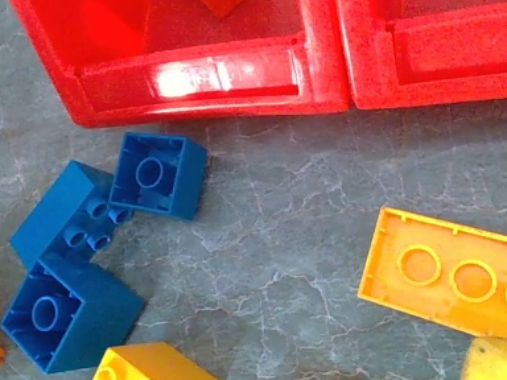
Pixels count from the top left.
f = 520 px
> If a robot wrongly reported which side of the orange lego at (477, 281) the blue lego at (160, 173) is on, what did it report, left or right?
right
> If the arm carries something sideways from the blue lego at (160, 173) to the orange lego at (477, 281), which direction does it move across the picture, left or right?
right
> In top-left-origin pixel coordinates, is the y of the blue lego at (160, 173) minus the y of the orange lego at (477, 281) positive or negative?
negative
